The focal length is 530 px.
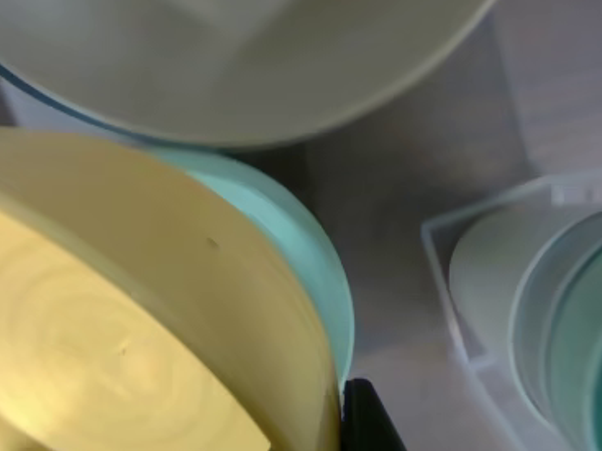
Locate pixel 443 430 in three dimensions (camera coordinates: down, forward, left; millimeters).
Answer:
(101, 258, -70)

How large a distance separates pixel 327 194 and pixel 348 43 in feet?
0.238

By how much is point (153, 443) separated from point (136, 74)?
0.130m

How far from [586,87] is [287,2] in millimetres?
147

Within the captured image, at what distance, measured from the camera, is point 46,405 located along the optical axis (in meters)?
0.128

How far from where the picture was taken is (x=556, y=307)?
5.27 inches

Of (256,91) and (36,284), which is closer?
(36,284)

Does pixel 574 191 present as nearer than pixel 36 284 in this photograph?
No

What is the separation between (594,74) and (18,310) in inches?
9.89

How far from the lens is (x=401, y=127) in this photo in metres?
0.239

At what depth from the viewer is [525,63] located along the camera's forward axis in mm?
239

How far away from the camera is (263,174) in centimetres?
22.8

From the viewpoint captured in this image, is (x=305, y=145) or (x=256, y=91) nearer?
(x=256, y=91)

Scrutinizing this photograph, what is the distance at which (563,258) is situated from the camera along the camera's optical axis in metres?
0.141

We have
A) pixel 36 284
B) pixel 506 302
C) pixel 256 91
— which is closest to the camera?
pixel 36 284

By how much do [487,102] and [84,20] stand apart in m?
0.171

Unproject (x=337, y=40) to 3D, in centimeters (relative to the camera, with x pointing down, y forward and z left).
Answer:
(-6.8, 19.4, -1.3)

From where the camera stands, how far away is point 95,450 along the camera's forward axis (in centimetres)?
13.1

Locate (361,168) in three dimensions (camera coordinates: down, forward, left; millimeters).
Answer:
(-26, 240, -28)

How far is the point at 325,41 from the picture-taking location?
196 mm

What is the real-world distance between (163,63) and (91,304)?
117 millimetres

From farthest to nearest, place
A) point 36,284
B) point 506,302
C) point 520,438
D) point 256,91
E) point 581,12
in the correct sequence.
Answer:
point 520,438 → point 581,12 → point 256,91 → point 506,302 → point 36,284

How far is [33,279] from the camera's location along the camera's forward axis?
0.383 ft
